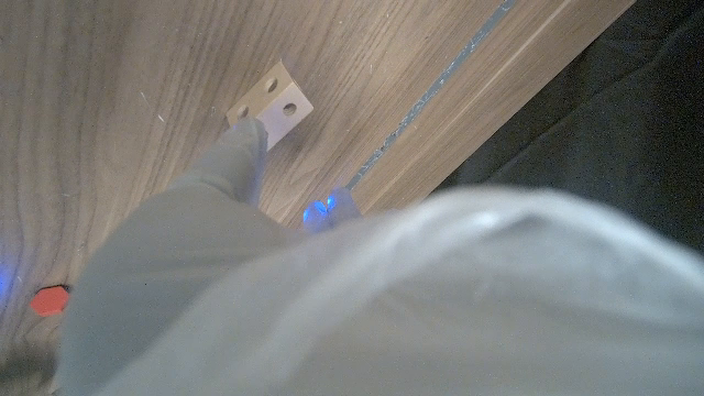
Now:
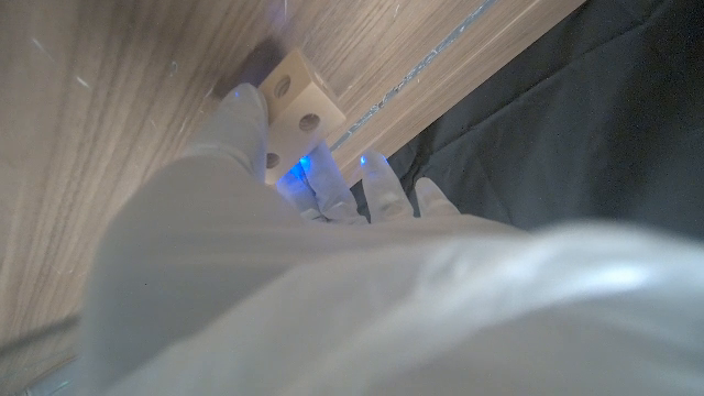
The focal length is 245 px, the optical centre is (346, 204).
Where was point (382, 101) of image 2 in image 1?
[384, 145]
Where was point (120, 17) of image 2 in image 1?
[185, 80]
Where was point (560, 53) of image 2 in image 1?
[569, 98]
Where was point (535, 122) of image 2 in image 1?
[557, 162]
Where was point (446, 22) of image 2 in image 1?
[422, 77]
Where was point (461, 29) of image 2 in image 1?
[441, 82]
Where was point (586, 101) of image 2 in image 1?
[610, 136]
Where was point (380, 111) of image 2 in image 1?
[385, 155]
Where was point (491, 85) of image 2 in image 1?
[504, 133]
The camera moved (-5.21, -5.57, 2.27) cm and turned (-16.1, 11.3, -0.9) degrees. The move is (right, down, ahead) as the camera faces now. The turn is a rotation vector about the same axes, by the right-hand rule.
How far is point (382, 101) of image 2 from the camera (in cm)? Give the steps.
Same point in image 1: (384, 145)
Lens distortion: small, but non-square pixels can throw off triangulation
Depth ≈ 28.6 cm
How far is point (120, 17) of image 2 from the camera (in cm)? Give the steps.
Same point in image 1: (185, 80)
Lens distortion: small, but non-square pixels can throw off triangulation
Depth ≈ 9.3 cm
